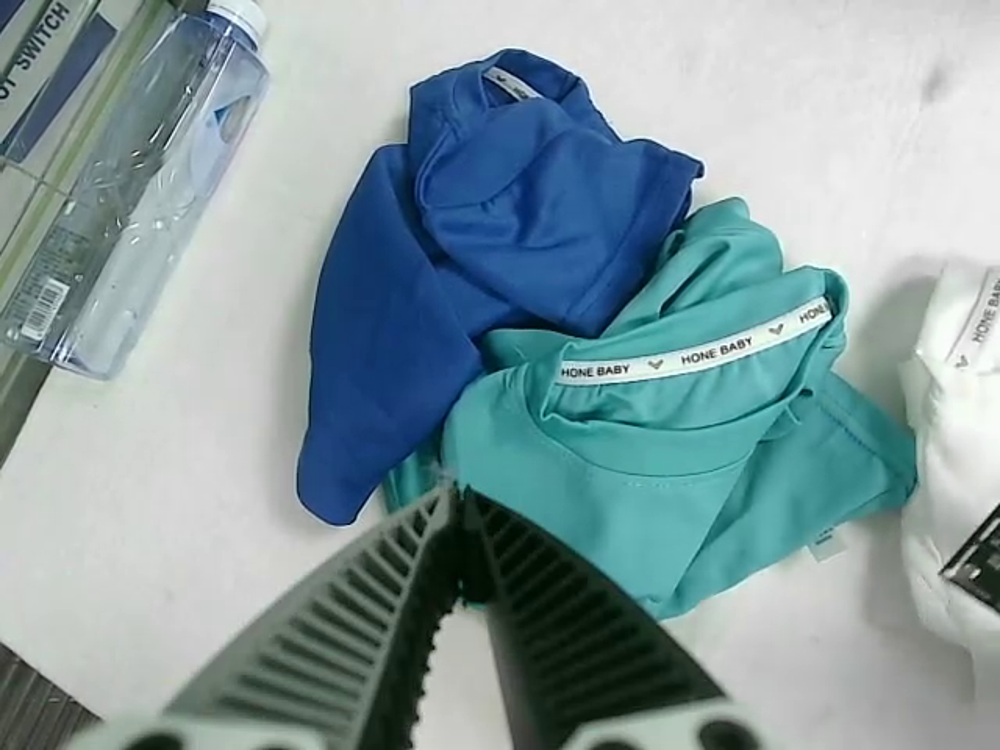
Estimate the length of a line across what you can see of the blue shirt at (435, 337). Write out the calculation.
Real size ≈ 24.3 cm
Opposite edges: (325, 520), (586, 89)
Size in pixels = √((586 - 325)² + (520 - 89)²) = 504 px
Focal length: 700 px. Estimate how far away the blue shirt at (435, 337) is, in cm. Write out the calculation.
Depth = focal length × real size / size in pixels = 700 × 24.3 / 504 = 33.8 cm
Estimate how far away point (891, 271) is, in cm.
31.8
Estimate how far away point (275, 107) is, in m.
0.431
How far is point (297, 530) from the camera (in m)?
0.364
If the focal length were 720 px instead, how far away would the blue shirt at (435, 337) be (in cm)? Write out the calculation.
Depth = focal length × real size / size in pixels = 720 × 24.3 / 504 = 34.7 cm
